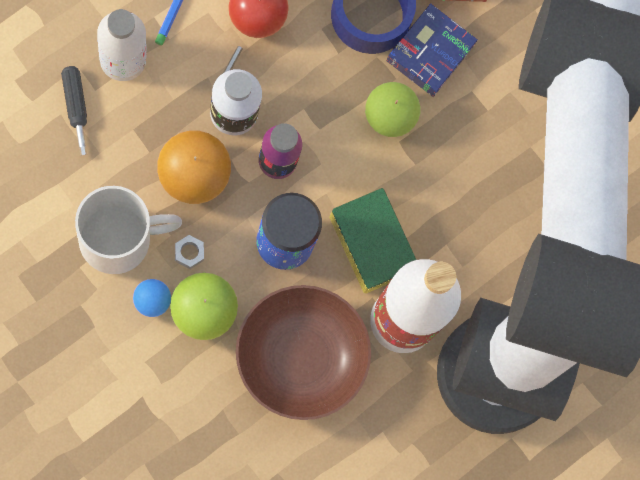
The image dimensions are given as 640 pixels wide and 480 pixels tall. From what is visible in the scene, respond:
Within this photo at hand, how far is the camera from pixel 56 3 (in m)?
2.265

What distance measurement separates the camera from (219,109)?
85.49 inches

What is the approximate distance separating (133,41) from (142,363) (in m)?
0.362

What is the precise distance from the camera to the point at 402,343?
84.69 inches

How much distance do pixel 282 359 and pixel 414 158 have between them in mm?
284

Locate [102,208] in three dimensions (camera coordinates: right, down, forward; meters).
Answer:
(-0.248, -0.036, 2.219)

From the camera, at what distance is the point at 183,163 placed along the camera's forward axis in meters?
2.165

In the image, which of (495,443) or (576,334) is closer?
(576,334)

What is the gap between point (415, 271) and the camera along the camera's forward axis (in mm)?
2019

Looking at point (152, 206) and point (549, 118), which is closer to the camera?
point (549, 118)

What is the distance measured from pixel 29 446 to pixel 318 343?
1.130 ft

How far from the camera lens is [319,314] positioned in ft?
7.255

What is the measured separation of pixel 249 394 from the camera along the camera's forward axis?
2.199 meters

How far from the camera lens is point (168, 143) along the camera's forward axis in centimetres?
218.6

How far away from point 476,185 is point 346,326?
0.759ft

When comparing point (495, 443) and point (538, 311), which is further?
point (495, 443)

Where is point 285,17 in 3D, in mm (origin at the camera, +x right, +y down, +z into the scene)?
(-40, -257, 2244)
